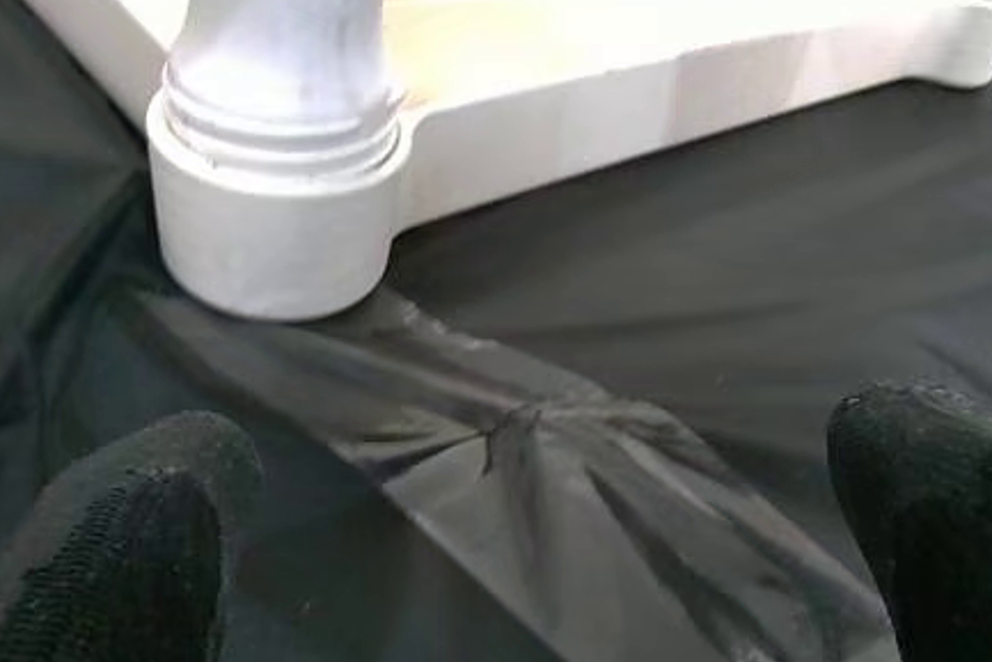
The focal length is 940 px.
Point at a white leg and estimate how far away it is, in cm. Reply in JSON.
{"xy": [273, 117], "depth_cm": 19.2}
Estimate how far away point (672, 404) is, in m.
0.228
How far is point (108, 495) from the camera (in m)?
0.078
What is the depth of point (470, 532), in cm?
18.9
